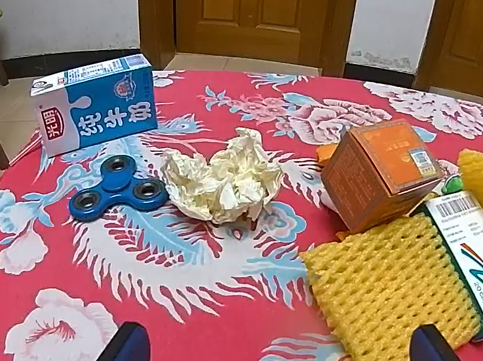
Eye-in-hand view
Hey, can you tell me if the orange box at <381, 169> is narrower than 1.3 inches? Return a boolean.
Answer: False
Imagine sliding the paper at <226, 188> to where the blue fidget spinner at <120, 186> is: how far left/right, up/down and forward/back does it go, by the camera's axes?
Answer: Left by 3.2 inches, up by 0.2 inches, forward by 1.1 inches.
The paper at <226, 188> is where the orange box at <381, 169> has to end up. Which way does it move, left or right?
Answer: Left.
